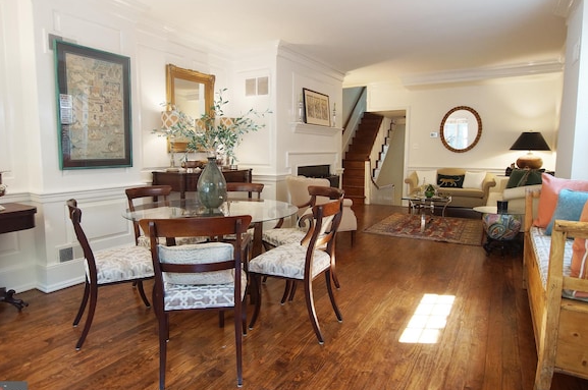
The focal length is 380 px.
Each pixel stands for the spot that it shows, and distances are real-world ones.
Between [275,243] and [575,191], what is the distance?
219 cm

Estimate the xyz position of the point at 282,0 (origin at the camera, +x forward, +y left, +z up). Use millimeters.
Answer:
(3516, 108, 1841)

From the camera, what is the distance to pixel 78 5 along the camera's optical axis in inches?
123

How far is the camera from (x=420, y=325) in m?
2.58

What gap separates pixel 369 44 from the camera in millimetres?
5009

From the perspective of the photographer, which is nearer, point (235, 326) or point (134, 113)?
point (235, 326)

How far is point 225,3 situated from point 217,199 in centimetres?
214

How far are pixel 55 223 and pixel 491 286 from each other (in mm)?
3756

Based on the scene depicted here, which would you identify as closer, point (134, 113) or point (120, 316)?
point (120, 316)

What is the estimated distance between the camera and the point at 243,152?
533 cm

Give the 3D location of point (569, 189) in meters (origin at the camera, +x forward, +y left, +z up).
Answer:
(2.83, -2.03, 0.04)

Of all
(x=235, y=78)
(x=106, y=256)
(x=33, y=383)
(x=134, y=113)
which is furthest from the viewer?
(x=235, y=78)

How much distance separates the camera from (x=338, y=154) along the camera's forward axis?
22.7ft

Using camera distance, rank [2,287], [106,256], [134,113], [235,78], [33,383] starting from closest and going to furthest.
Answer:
[33,383] < [106,256] < [2,287] < [134,113] < [235,78]

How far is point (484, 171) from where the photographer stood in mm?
7452

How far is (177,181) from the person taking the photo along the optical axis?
156 inches

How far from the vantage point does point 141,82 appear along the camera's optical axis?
3.94m

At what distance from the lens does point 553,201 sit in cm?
293

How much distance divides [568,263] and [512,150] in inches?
221

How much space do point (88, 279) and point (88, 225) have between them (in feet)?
4.06

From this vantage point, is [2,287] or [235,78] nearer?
[2,287]

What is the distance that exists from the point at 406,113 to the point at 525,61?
247 centimetres

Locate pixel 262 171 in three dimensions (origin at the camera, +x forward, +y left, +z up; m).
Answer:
(5.21, 0.44, 0.33)
